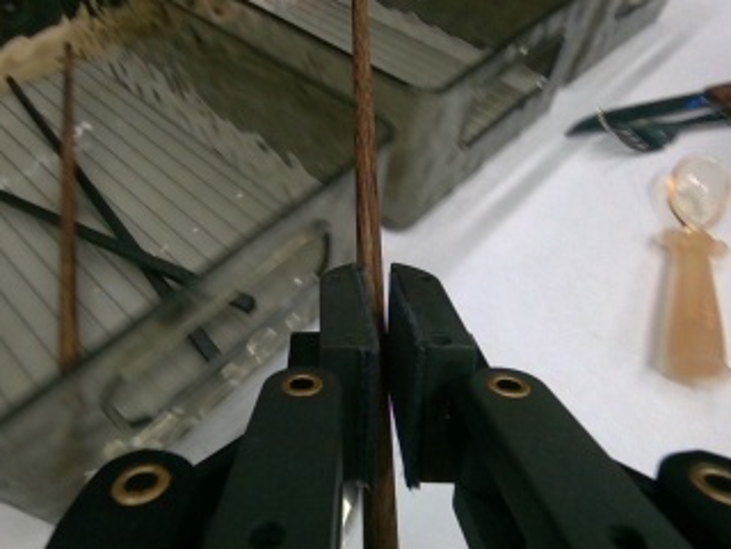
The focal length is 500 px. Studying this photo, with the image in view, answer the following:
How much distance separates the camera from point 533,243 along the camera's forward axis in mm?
243

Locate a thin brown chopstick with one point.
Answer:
(366,161)

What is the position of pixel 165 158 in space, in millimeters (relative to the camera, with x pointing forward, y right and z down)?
(255, -106, -61)

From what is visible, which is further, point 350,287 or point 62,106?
point 62,106

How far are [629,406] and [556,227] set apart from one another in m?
0.091

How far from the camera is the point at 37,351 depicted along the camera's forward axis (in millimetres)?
186

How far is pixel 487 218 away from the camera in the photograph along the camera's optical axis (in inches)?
9.87

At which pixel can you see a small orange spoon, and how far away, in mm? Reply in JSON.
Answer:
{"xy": [691, 298], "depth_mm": 216}

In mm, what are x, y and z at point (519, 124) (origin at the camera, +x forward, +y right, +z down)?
(276, 83, -82)

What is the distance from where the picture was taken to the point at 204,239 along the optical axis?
226 mm

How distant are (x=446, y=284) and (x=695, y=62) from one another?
276 millimetres

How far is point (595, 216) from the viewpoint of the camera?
0.847 ft

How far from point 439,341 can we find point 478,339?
134 mm

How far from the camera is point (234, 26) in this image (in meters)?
0.223

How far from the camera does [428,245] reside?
237 mm

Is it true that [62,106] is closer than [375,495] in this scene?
No

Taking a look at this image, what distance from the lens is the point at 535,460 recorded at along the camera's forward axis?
2.30 inches

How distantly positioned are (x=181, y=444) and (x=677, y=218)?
0.834 feet

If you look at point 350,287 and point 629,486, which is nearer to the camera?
point 629,486
